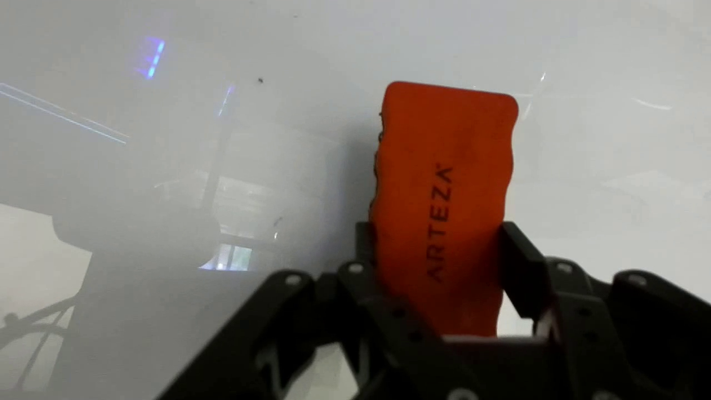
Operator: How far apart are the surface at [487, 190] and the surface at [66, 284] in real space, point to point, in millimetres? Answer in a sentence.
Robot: As the crow flies, the surface at [487, 190] to the surface at [66, 284] is 166 mm.
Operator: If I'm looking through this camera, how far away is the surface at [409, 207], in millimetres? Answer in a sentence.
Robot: The distance between the camera and the surface at [409, 207] comes out to 155 mm.
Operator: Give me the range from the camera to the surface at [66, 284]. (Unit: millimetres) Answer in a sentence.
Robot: From the lens, the surface at [66, 284] is about 157 mm away.
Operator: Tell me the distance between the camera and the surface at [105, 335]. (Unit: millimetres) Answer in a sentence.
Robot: The distance from the camera to the surface at [105, 335] is 159 mm.
